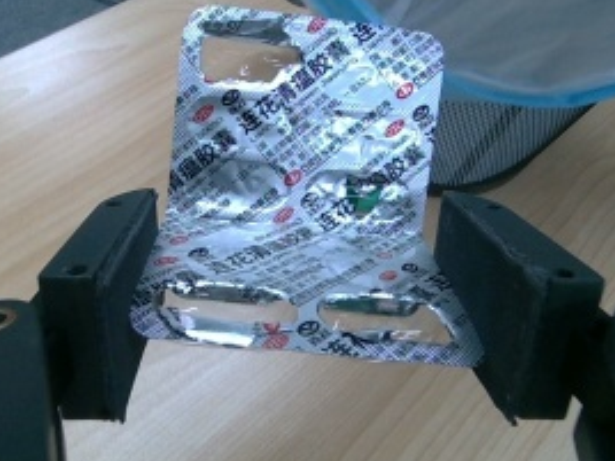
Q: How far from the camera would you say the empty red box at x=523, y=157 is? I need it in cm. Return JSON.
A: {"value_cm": null}
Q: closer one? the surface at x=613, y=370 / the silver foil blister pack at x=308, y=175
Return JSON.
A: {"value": "surface at x=613, y=370"}
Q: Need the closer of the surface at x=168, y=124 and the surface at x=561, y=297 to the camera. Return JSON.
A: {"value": "surface at x=561, y=297"}
